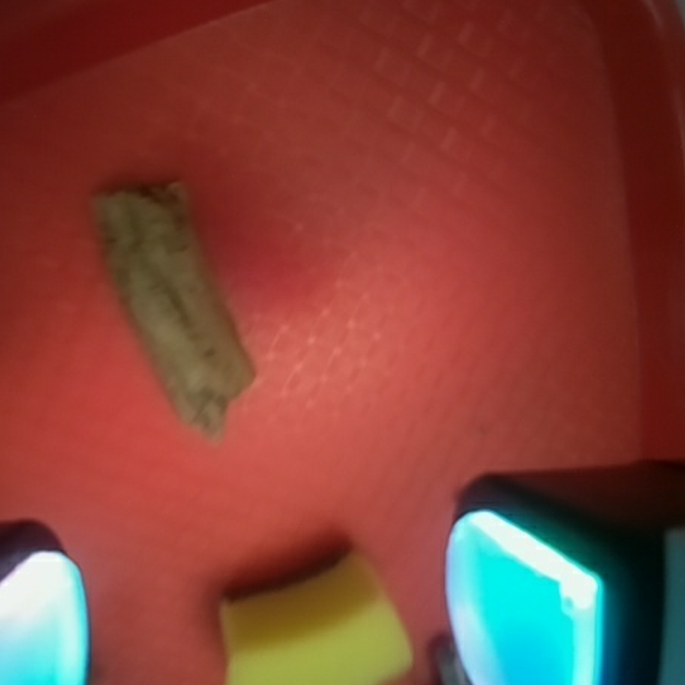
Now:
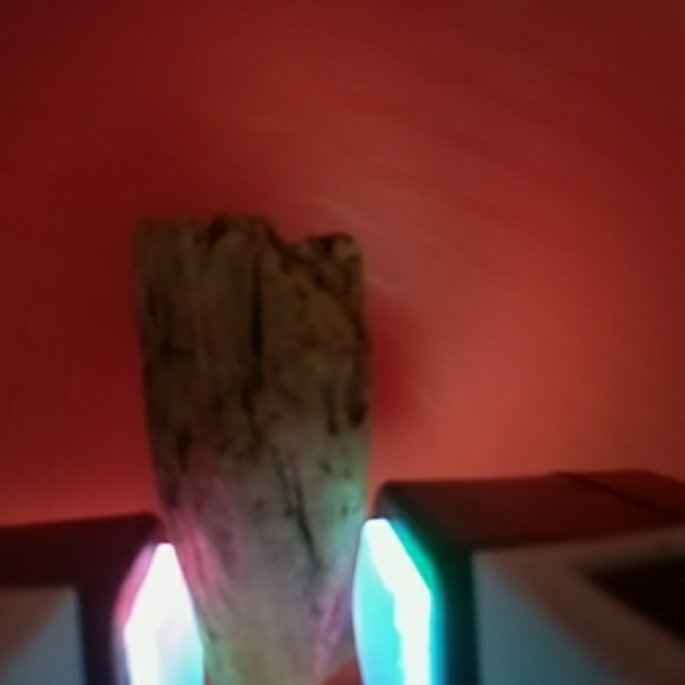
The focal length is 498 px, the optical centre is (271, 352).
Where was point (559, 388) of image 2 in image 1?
[458, 395]
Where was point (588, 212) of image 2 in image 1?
[493, 283]
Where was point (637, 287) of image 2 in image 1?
[521, 337]
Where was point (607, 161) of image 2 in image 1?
[511, 252]
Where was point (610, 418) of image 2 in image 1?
[491, 423]
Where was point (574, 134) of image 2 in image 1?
[491, 232]
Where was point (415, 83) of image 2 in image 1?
[395, 185]
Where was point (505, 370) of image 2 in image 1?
[423, 376]
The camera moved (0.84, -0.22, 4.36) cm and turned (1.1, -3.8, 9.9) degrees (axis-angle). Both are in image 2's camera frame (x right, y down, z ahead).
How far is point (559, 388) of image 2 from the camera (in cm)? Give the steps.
Match in image 1: (458, 395)
Lens distortion: too large to triangulate
Estimated depth ≈ 9.6 cm
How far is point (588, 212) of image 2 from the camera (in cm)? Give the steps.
Match in image 1: (493, 283)
Lens distortion: too large to triangulate
Estimated depth ≈ 8.4 cm
